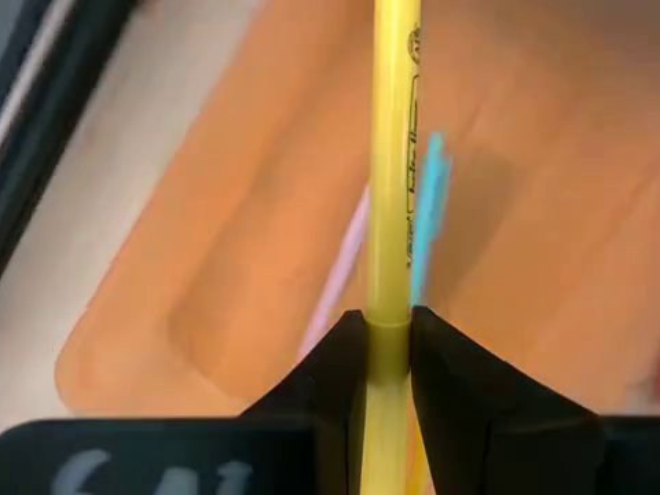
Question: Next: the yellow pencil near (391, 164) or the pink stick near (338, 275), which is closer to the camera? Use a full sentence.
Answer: In the depth comparison of the yellow pencil near (391, 164) and the pink stick near (338, 275), the closer one is the yellow pencil.

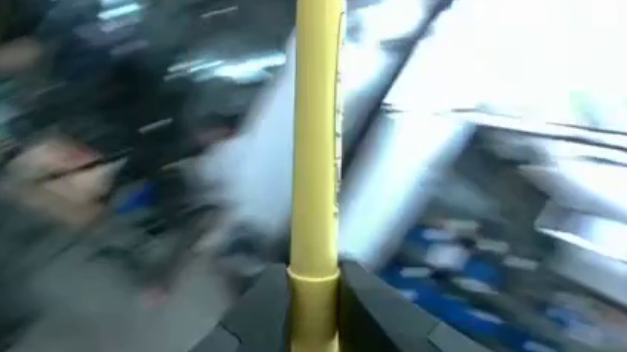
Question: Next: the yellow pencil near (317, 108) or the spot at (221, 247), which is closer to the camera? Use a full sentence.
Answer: In the depth comparison of the yellow pencil near (317, 108) and the spot at (221, 247), the closer one is the yellow pencil near (317, 108).

